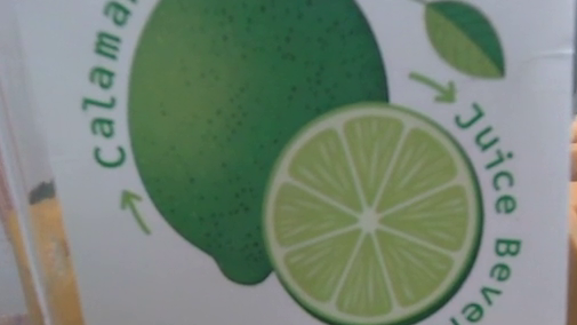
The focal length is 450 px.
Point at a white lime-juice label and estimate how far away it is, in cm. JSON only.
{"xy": [309, 151], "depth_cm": 4.4}
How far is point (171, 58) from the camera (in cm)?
4.2
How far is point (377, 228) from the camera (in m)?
0.05
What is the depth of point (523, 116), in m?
0.04
